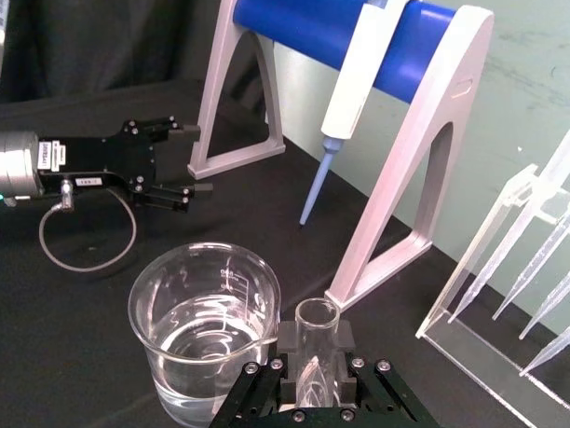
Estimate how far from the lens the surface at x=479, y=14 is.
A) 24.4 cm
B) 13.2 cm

A

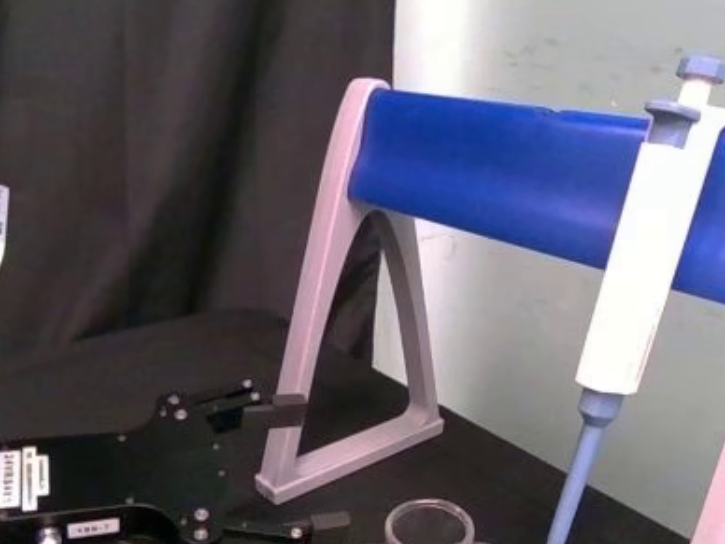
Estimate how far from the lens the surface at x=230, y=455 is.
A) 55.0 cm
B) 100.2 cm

A

